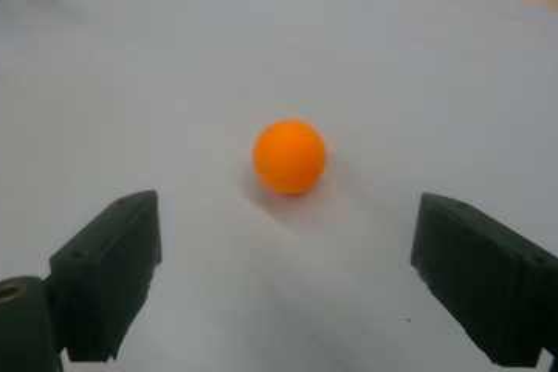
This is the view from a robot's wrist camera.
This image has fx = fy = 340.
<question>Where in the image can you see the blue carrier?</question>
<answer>Not in view.</answer>
